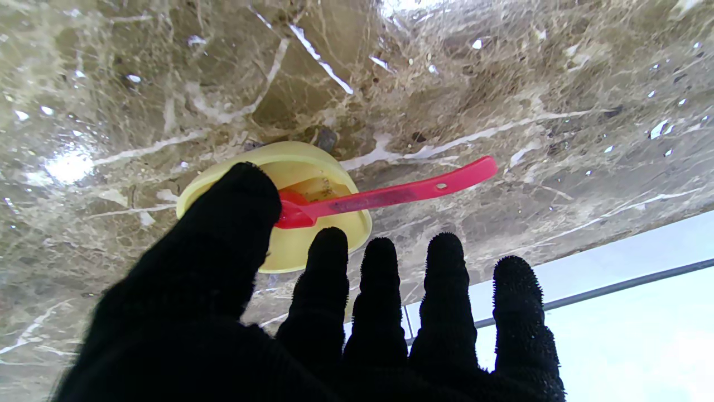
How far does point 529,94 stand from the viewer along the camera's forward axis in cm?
18.4

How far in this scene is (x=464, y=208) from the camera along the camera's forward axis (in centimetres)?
26.1

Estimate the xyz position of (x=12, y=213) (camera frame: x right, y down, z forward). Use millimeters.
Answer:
(-221, 5, 189)

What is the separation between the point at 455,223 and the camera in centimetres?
27.5

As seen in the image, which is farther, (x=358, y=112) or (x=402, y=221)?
(x=402, y=221)

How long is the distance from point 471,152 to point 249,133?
14.5 cm

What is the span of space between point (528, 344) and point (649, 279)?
1.170 feet

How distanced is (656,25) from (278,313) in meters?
0.41

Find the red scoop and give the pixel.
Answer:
(385, 196)

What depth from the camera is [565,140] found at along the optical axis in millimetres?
218

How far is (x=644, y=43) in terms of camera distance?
0.557 feet

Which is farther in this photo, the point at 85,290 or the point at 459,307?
the point at 85,290

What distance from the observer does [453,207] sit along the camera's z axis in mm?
256

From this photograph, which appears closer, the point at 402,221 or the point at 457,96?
the point at 457,96

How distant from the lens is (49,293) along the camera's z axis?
261 millimetres

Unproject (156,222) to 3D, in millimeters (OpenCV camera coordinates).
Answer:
(-147, 12, 218)

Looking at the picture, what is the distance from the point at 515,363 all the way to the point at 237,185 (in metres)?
0.10

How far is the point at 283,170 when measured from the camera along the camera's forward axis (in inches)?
6.69
